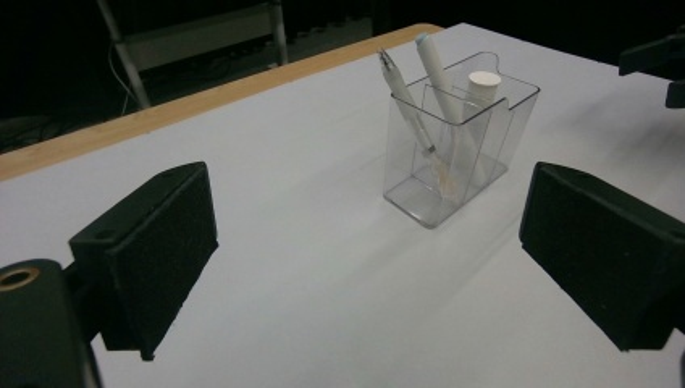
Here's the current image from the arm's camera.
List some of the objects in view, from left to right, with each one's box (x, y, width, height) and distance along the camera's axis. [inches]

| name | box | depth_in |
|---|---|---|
| white pen | [378, 48, 58, 106] | 9.7 |
| clear plastic pen holder | [383, 52, 157, 176] | 10.2 |
| white marker | [415, 34, 73, 152] | 9.9 |

